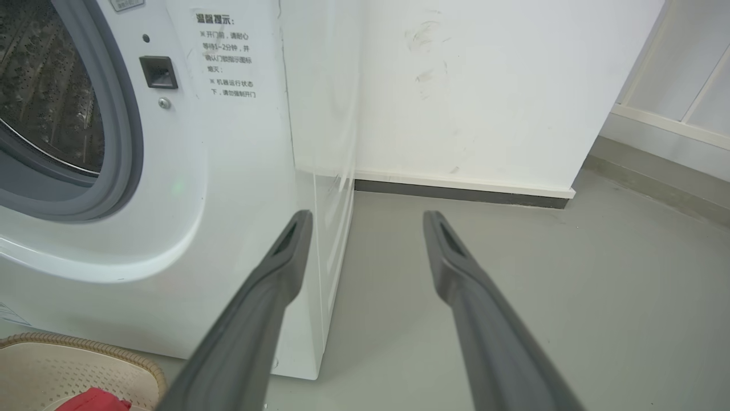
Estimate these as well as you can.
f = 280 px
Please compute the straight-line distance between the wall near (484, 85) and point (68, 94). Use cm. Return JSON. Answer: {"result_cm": 89.5}
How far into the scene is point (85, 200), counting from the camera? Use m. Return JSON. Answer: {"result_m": 0.283}
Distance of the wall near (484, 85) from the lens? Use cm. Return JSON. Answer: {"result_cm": 72.2}
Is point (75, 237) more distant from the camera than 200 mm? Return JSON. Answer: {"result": true}
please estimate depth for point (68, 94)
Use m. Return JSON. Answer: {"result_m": 0.490}
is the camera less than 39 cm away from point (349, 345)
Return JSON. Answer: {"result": false}
